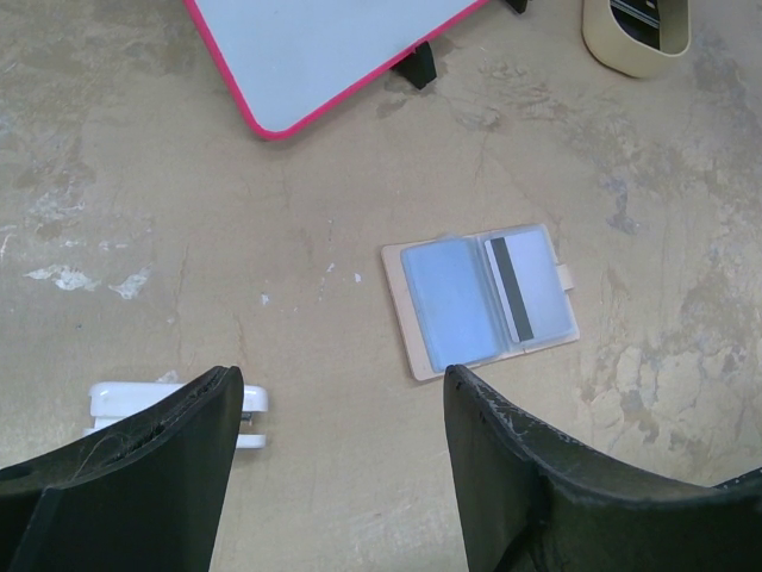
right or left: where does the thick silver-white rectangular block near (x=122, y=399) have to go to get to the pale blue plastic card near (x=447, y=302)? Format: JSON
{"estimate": "right"}
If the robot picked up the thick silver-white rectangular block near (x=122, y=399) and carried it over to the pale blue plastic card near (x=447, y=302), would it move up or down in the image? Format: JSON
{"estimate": "up"}
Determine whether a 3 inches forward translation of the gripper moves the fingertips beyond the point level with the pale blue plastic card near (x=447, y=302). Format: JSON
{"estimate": false}
